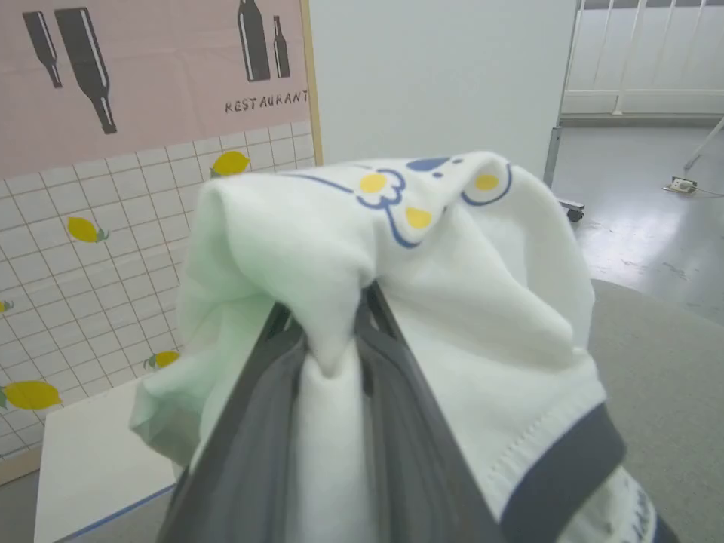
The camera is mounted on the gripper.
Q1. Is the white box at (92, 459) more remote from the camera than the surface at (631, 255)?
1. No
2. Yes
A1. 1

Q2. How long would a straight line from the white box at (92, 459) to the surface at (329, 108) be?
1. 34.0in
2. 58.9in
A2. 1

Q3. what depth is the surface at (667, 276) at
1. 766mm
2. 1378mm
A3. 2

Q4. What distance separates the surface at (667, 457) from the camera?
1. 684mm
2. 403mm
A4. 2

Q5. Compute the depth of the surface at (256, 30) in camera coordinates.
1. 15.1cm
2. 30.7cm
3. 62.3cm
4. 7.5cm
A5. 3

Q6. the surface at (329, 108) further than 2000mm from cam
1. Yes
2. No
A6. 2

